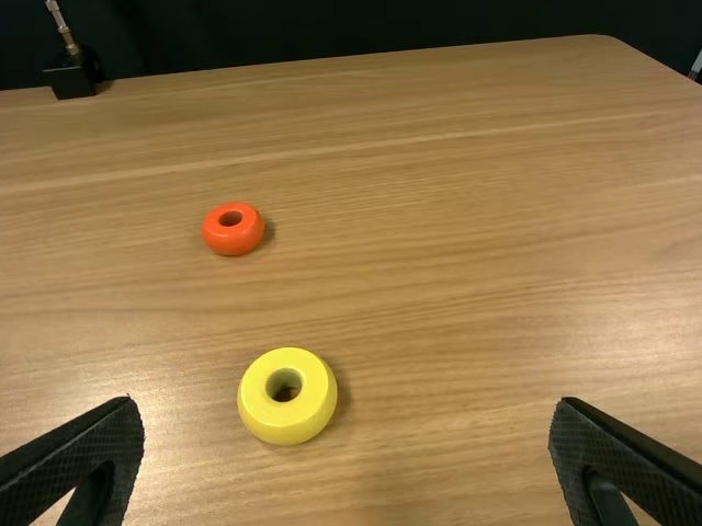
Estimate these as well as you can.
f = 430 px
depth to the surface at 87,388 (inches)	9.1
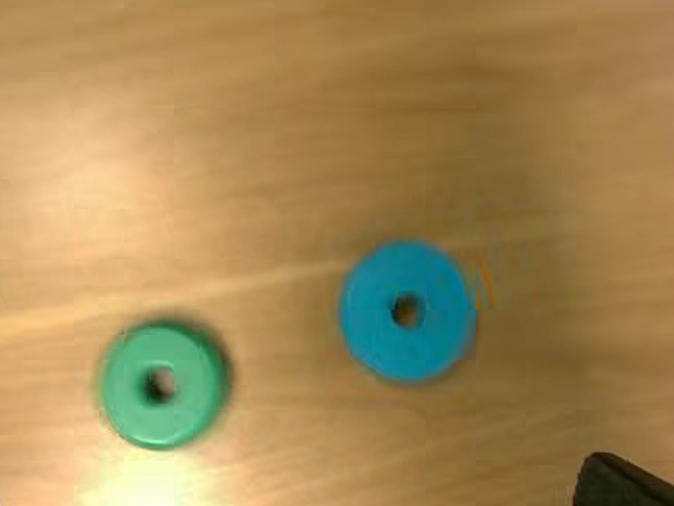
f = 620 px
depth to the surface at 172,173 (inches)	11.5
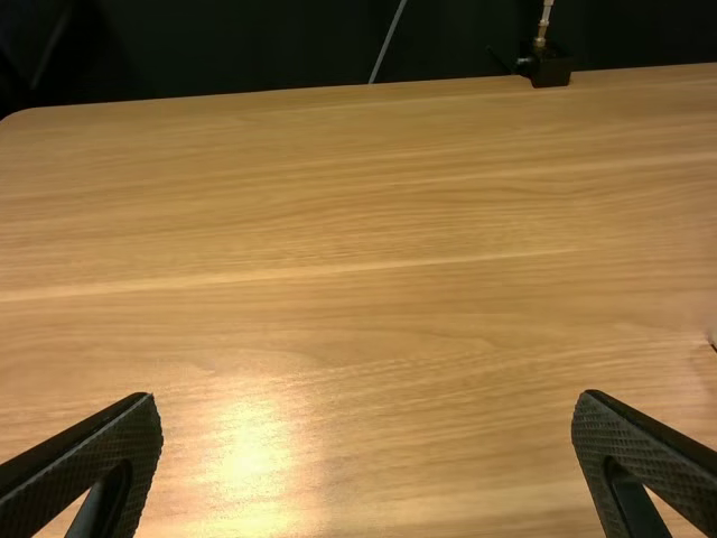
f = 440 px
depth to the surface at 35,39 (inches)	21.1
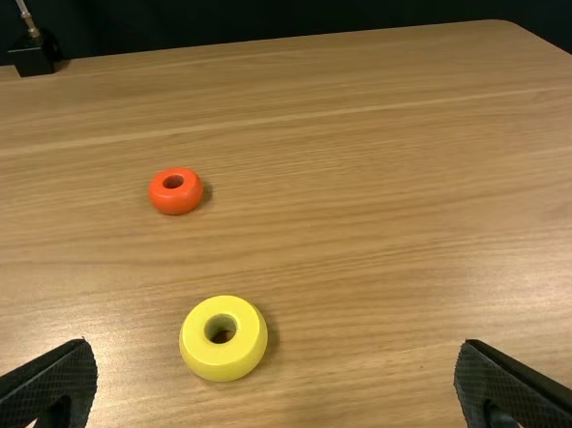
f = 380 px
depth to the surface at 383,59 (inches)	20.1
